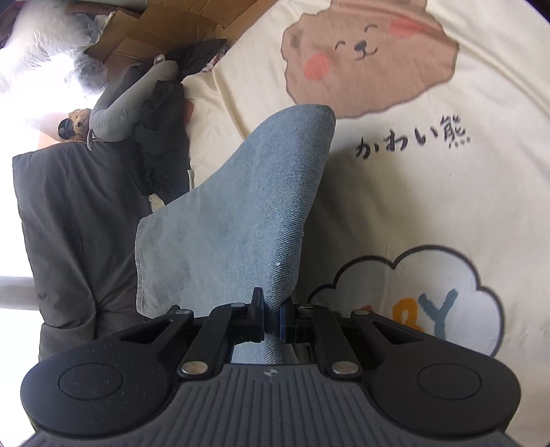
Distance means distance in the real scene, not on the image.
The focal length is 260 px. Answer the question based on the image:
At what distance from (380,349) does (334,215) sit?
169 mm

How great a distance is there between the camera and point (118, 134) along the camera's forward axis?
0.468m

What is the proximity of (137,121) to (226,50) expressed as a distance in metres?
0.244

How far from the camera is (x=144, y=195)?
540 millimetres

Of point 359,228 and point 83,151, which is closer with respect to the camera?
point 359,228

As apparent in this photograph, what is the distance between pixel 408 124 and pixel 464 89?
57 millimetres

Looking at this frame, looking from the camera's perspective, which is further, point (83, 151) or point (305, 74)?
point (83, 151)

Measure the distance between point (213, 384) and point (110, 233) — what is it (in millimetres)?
640

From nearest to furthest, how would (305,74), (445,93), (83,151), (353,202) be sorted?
(445,93), (353,202), (305,74), (83,151)

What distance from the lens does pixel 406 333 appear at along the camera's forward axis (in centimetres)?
7.1

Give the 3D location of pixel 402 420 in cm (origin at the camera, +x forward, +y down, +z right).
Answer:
(3.8, 3.8, 2.6)

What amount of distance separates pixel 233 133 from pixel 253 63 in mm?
116

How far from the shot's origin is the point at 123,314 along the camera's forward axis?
555mm

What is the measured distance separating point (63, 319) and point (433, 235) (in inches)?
30.82

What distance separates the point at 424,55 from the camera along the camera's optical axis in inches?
5.69

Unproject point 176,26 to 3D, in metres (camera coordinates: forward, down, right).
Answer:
(0.429, -0.506, -0.243)

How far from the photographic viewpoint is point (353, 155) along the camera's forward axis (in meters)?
0.208

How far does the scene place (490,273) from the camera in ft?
0.399

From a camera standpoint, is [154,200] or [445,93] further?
[154,200]

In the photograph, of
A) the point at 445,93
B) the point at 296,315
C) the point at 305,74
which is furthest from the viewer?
the point at 305,74

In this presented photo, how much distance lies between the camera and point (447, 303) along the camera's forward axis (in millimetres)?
145

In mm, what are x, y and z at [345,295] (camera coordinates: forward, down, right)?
(213, 51, 59)

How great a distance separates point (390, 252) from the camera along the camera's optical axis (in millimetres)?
183
